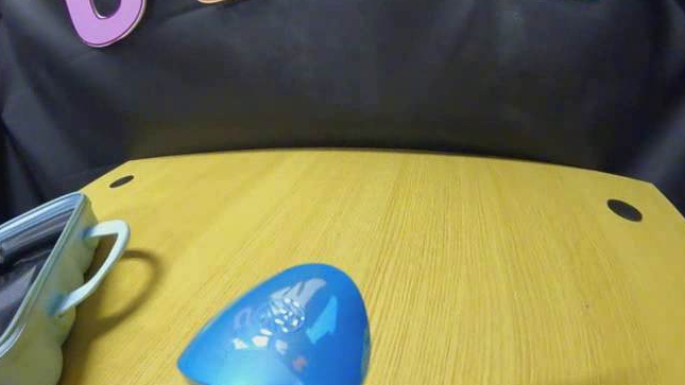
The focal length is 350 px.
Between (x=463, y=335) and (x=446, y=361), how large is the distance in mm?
28

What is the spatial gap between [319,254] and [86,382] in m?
0.255

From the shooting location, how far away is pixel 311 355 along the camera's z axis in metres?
0.057

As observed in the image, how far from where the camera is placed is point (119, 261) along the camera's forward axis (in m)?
0.346

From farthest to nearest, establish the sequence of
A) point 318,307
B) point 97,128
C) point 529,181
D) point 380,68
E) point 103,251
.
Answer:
point 97,128, point 380,68, point 529,181, point 103,251, point 318,307

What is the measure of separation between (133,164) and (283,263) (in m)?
0.692

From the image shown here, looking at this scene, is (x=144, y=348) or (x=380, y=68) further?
(x=380, y=68)

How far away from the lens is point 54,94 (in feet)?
2.227

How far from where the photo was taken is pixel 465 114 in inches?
20.34

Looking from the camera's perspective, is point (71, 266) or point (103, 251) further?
point (103, 251)

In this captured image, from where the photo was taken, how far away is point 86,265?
300mm

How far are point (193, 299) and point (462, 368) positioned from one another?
235 mm

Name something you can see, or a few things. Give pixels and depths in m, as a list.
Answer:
- blue-capped bottle (281,364): 0.055 m

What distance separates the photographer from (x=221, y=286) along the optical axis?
0.288 m

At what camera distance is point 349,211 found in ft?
1.306

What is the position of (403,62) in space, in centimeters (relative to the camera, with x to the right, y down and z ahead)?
(10.0, -23.8, 50.3)

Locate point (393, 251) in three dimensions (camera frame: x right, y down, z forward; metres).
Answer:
(0.049, 0.062, 0.316)

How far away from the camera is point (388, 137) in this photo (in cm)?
57.8
